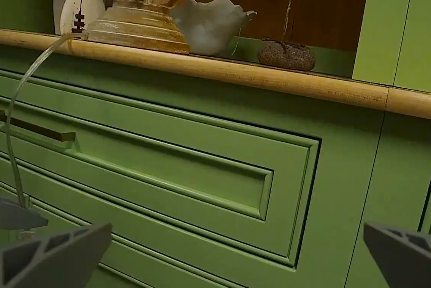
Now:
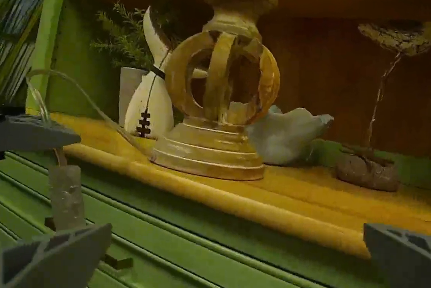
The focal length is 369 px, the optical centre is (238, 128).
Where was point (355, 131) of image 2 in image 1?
[279, 29]
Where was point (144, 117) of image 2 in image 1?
[79, 18]
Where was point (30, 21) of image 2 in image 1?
out of view
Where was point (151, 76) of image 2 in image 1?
out of view
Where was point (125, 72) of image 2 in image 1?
out of view
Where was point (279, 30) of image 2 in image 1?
out of view
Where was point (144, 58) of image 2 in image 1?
out of view
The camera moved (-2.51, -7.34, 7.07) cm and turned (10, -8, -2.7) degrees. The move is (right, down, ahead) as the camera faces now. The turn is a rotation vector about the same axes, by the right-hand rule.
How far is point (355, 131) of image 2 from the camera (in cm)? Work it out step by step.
In image 1: (279, 29)
Lens distortion: small
Without the rotation = (279, 29) rotated by (-10, 8, 2.7) degrees = (333, 97)
Shift in y = 97 - 131 = -34 px
Pixels from centre = 97 - 128 = -31 px
Depth = (focal length * move down - pixels from centre * move ahead) / shift = (369 * (-7.34) - (-31) * 7.07) / (-34) = (-2708.46 - (-219.17)) / (-34) = -2489.29 / (-34) = 73.2 cm
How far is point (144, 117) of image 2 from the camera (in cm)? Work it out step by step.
In image 1: (79, 18)
Lens distortion: too large to triangulate
Estimated depth ~ 65.8 cm
